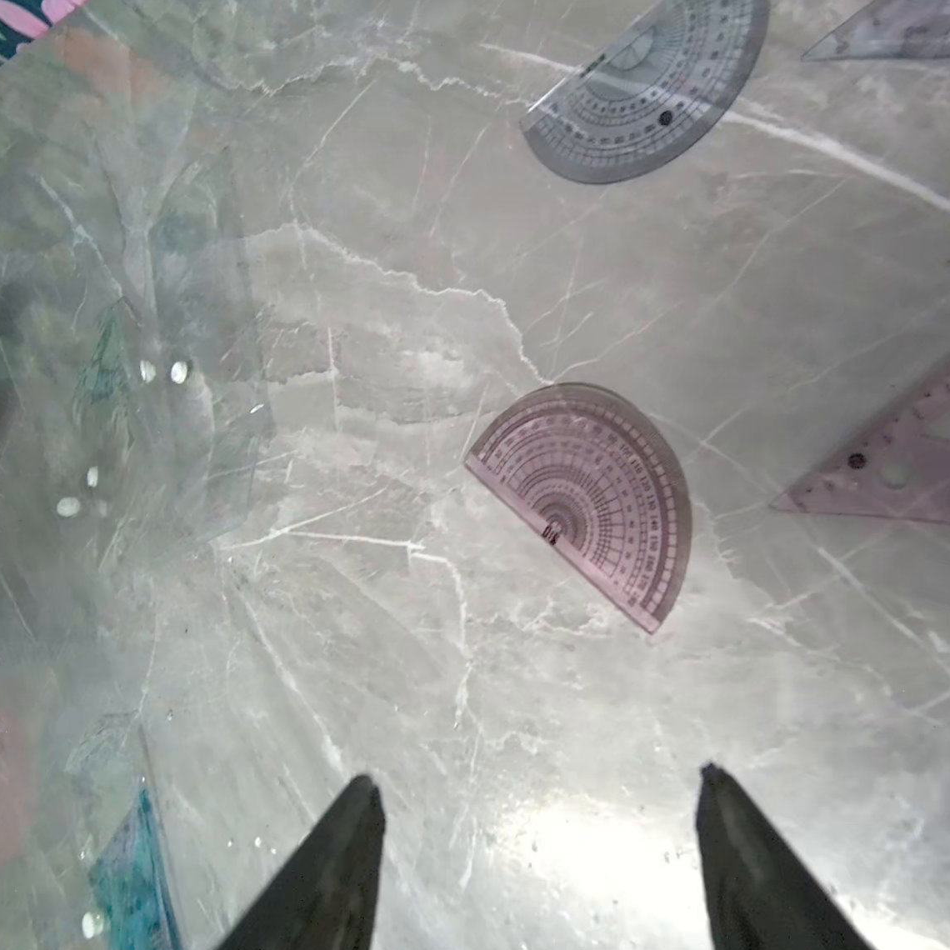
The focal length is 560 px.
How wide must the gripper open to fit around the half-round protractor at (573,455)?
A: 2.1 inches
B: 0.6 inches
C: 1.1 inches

A

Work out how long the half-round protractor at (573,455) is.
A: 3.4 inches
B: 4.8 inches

A

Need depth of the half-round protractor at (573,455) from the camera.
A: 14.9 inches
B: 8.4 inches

B

